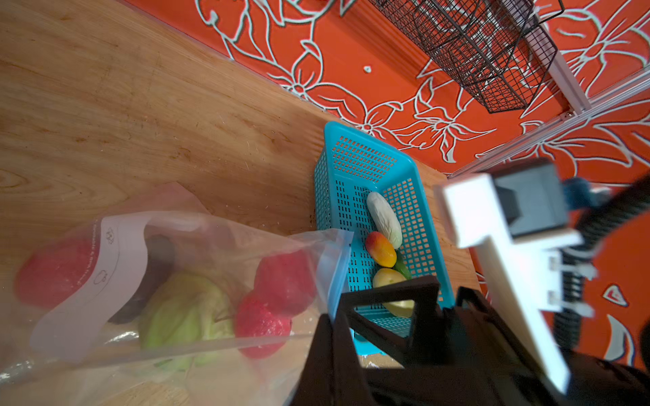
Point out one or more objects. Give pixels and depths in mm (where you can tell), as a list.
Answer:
- green cabbage [186,309]: 225 mm
- dark avocado [155,267]
- clear zip-top bag [217,239]

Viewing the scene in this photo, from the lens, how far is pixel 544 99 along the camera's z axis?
24.99 inches

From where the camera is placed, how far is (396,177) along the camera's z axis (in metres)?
0.564

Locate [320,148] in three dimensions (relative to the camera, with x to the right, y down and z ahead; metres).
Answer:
(-0.023, -0.105, 0.540)

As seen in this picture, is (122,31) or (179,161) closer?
(179,161)

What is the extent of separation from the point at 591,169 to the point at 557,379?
81.1 centimetres

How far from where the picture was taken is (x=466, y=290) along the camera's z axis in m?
0.165

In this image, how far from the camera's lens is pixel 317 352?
2.83 inches

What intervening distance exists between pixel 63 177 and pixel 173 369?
0.245 metres

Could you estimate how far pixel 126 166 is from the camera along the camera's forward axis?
12.07 inches

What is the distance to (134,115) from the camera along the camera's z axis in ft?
1.110

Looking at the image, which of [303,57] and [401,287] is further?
[303,57]

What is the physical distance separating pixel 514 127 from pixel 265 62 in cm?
76.2

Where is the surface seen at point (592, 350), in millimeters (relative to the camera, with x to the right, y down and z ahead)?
(624, 347, 541)

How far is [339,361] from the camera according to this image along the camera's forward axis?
6.9cm

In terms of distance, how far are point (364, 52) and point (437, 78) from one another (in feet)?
0.675

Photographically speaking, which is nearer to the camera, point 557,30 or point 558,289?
point 558,289

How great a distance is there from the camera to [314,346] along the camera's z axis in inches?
2.93
